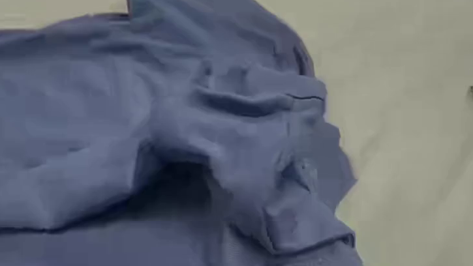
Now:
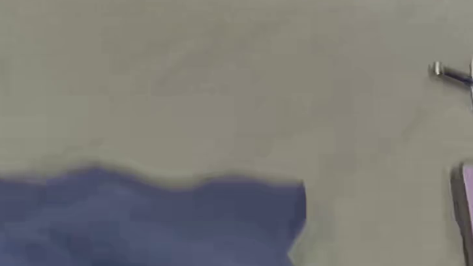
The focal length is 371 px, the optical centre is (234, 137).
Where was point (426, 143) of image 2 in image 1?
out of view
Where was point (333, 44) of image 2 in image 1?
[369, 68]
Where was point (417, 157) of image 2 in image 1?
[471, 188]
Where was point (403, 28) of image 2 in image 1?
[437, 47]
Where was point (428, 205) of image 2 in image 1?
out of view
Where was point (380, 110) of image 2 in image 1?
[427, 138]
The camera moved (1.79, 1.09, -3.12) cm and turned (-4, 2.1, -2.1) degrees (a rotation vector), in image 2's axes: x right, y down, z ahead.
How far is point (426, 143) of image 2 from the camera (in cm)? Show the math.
Match in image 1: out of view, so can't triangulate
Depth by eye ≈ 29.5 cm
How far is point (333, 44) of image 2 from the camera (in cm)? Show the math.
Match in image 1: (369, 68)
Lens distortion: too large to triangulate
Depth by eye ≈ 37.2 cm
